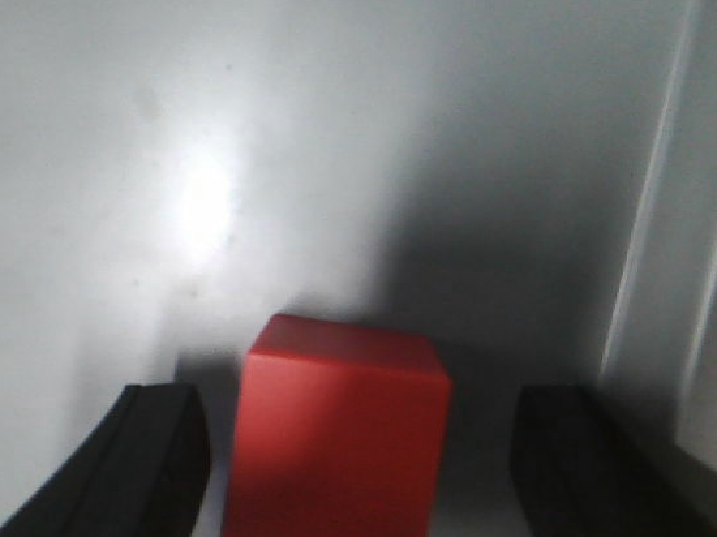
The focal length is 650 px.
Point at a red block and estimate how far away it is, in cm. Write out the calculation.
Location: (343, 406)
Opposite edges: (236, 429), (438, 460)
Size in the image = √((438 - 236)² + (460 - 429)²) = 204 px
Real size ≈ 3.6 cm
Distance = focal length · real size / size in the image = 650 · 3.6 / 204 = 11.5 cm
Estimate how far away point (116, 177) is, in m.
0.15
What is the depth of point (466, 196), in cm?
14.4
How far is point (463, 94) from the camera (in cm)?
14.3
